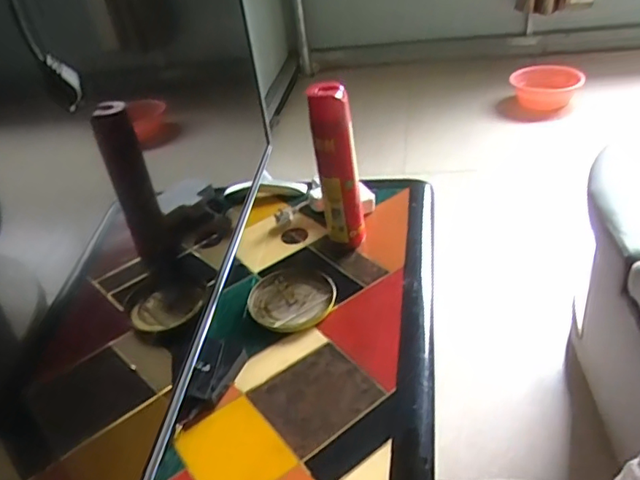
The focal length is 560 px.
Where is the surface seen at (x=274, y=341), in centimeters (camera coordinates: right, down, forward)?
(-6.9, 15.4, 84.2)

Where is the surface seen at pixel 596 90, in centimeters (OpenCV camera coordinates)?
(120.6, -65.4, 243.2)

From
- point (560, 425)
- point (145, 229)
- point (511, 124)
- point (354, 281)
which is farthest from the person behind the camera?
point (511, 124)

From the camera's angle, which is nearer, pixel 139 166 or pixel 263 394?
pixel 263 394

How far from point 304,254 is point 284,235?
0.086 meters

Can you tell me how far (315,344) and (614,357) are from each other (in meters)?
0.604

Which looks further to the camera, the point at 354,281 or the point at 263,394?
the point at 354,281

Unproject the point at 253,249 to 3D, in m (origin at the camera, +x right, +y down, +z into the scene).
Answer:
(-0.125, 0.017, 1.049)

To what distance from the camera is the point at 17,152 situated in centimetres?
203.2

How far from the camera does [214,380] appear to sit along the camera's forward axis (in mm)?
757

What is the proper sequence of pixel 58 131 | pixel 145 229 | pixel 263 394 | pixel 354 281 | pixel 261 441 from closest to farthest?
pixel 261 441 → pixel 263 394 → pixel 354 281 → pixel 145 229 → pixel 58 131

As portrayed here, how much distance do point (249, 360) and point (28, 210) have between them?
167.9 centimetres

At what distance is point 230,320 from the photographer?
0.865 m

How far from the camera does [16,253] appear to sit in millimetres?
2180

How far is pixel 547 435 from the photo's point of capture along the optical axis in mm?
1139

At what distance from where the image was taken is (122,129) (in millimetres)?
934

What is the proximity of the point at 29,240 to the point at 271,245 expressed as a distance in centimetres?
153.1

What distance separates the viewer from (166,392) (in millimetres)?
774

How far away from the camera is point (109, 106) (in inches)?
35.84

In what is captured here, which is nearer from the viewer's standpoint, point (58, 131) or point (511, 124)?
point (58, 131)

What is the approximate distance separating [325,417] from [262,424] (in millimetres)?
81

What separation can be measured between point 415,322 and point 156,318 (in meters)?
0.419

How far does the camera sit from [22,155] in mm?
2028
